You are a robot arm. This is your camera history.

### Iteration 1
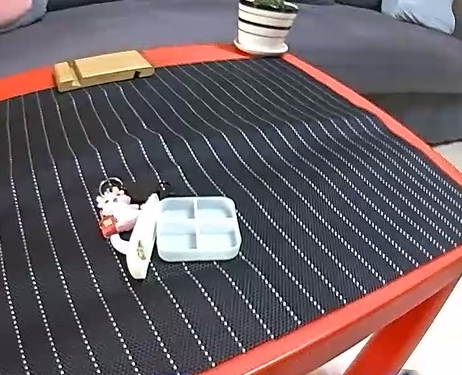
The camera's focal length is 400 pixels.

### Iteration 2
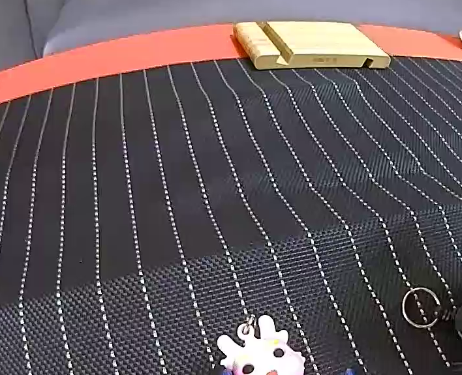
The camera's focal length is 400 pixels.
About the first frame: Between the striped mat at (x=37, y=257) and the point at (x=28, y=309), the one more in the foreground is the point at (x=28, y=309).
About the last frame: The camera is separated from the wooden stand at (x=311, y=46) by 33.7 cm.
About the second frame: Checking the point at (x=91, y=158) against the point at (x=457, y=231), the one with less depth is the point at (x=457, y=231).
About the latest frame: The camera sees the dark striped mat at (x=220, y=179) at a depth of 23.0 cm.
